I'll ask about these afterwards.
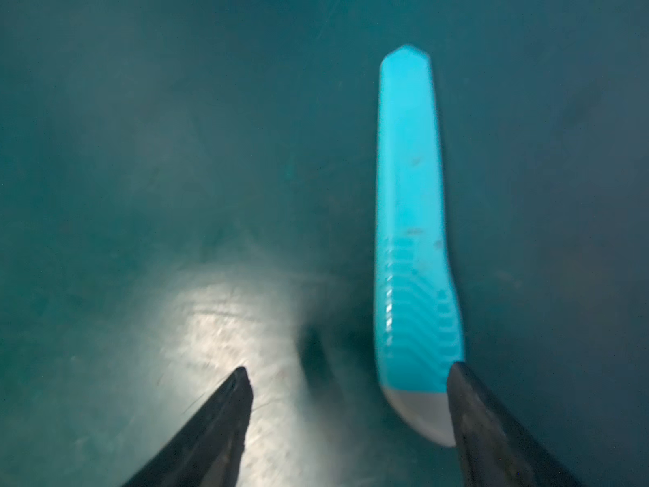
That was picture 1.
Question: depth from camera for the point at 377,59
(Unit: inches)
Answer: 5.2

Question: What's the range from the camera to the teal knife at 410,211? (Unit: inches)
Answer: 4.4

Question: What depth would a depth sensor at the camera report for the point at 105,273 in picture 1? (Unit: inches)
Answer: 5.5

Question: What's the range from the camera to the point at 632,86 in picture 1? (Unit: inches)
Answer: 4.5

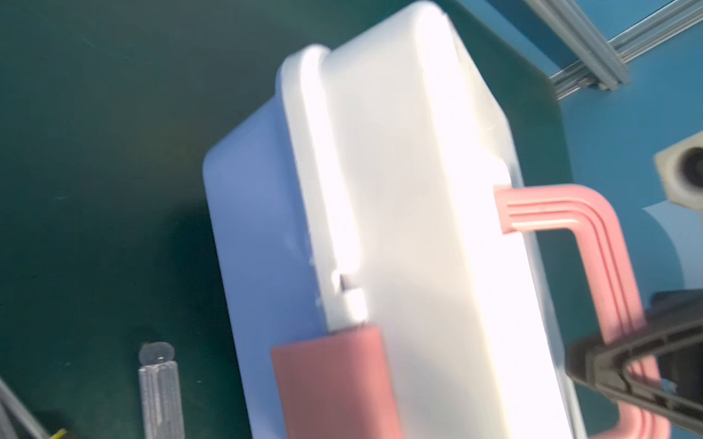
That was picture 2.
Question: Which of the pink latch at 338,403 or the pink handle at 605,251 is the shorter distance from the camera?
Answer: pink latch

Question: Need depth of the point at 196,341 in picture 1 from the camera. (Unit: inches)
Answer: 5.1

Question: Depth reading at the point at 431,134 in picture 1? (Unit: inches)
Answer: 4.6

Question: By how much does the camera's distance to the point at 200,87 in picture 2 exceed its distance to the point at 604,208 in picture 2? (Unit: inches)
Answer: 3.2

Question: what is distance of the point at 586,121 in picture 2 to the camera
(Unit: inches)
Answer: 26.9

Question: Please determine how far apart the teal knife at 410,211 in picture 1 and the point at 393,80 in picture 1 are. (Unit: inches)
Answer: 2.4

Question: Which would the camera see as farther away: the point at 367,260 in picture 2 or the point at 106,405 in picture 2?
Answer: point at 106,405 in picture 2

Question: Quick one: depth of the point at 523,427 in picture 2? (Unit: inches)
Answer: 4.1

